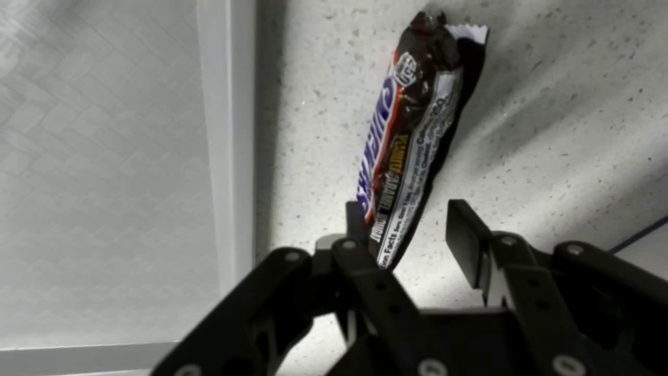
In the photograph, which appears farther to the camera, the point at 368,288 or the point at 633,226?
the point at 633,226

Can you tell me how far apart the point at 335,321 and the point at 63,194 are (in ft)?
0.621

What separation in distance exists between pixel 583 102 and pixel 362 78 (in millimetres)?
106

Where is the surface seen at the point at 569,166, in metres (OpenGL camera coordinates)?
(0.124, 0.011, -0.205)

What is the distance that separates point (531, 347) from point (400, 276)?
0.180 meters

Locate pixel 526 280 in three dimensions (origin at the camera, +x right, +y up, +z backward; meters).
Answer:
(0.050, -0.024, -0.100)

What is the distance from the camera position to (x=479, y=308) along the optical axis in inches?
3.96

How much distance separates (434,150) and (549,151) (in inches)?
3.15

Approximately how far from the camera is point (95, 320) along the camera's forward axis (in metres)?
0.231

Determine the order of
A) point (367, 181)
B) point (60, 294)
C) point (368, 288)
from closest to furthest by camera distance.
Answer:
point (368, 288) < point (367, 181) < point (60, 294)

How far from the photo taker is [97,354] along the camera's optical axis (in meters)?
0.247

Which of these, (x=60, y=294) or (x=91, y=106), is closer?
(x=91, y=106)

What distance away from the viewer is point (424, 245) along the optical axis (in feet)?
0.769

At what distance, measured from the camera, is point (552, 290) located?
9.6 centimetres

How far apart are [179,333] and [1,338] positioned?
0.098 m

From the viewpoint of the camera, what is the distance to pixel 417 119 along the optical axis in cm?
14.4

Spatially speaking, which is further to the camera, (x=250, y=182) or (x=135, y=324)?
(x=135, y=324)

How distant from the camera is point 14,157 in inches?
6.07

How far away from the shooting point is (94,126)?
0.150 metres

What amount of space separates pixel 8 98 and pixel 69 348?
0.579 ft

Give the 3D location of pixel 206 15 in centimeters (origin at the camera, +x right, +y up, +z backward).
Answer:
(-4.4, 5.8, -12.8)

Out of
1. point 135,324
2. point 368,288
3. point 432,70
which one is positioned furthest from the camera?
point 135,324

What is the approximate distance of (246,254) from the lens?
0.675 feet
